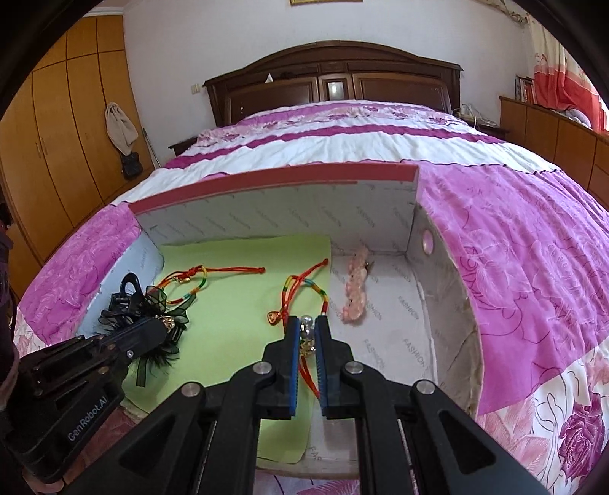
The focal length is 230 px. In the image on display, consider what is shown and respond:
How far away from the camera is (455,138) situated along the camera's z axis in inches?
21.65

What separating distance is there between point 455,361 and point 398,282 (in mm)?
84

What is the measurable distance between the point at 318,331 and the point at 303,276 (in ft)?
0.26

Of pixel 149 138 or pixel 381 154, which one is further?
pixel 149 138

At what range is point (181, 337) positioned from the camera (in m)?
0.16

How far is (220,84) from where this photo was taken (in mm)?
1362

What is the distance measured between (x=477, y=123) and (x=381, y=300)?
1.79 meters

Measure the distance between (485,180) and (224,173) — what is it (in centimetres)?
48.7

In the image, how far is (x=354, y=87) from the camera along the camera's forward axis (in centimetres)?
126.8

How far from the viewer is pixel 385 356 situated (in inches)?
4.96

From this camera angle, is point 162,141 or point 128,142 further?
point 162,141

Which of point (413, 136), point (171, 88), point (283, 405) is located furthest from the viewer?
point (171, 88)

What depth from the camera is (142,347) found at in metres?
0.12

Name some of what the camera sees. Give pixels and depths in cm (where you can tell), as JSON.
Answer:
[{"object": "silver-beaded trinket", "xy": [306, 328], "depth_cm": 11.7}, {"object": "pink bead bracelet", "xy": [356, 289]}]

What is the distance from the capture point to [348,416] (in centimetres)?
6.6

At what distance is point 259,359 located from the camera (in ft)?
0.46

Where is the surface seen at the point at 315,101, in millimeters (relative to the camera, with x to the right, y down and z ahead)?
(76, -1162, 1360)

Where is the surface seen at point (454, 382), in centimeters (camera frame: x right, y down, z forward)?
(7.1, 5.6, 8.4)
